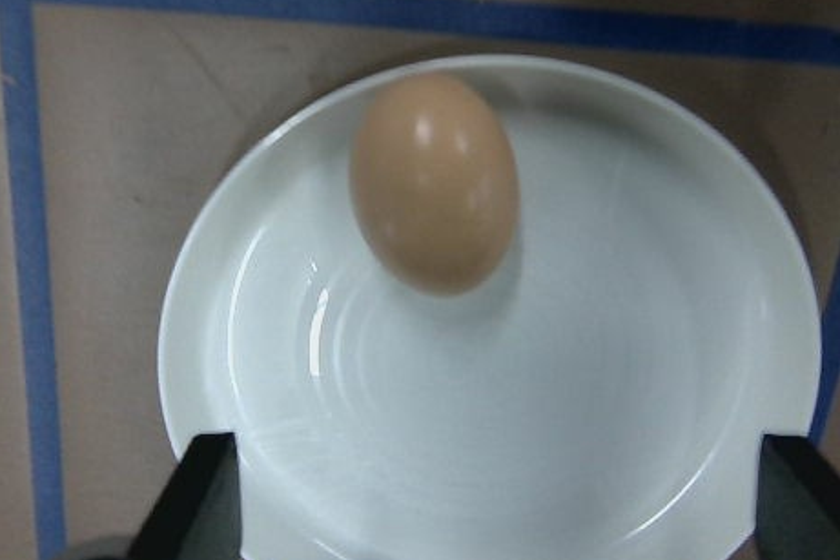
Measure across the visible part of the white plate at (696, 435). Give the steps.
Real size: about 17.9 cm
Edge pixels: (159, 335), (819, 335)
Size in pixels = 819 - 159 = 660 px
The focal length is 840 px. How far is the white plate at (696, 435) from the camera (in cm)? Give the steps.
Distance from the camera = focal length * real size / size in pixels = 840 * 17.9 / 660 = 22.8 cm
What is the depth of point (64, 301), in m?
0.249
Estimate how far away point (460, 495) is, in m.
0.261
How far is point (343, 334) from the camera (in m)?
0.243
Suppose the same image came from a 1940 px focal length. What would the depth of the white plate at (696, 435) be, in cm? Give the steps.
Distance from the camera = focal length * real size / size in pixels = 1940 * 17.9 / 660 = 52.6 cm
